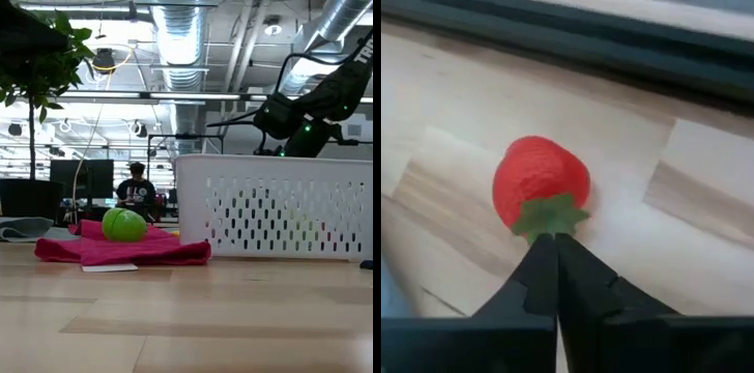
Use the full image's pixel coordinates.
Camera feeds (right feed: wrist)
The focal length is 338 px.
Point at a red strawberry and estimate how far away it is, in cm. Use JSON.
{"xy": [541, 187], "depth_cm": 12.8}
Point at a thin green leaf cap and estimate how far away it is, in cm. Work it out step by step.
Pixel: (550, 216)
Opposite edges: (514, 224), (586, 211)
Apparent size = √((586 − 514)² + (224 − 211)²) = 73 px
Real size ≈ 3.1 cm
Distance = focal length × real size ÷ apparent size = 338 × 3.1 ÷ 73 = 14.4 cm
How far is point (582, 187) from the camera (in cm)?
13.6
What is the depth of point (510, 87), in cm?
17.1
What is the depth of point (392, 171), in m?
0.18
